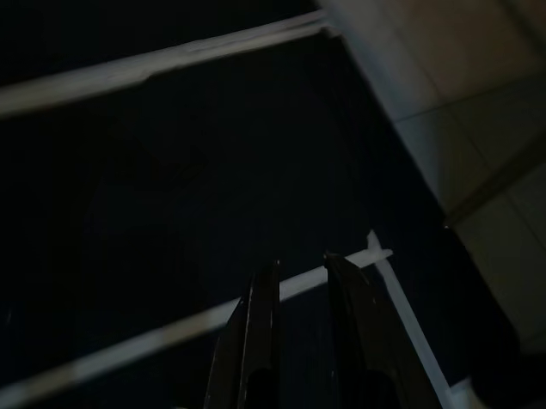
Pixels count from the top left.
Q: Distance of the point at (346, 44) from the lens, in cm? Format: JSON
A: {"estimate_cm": 90}
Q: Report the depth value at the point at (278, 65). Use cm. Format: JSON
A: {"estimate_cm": 84}
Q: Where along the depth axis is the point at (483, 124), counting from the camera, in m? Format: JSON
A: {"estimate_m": 0.88}
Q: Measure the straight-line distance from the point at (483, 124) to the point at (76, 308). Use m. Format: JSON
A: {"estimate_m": 1.00}
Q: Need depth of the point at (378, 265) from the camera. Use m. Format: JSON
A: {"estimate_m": 0.69}
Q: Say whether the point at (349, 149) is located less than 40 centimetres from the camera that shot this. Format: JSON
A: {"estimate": false}
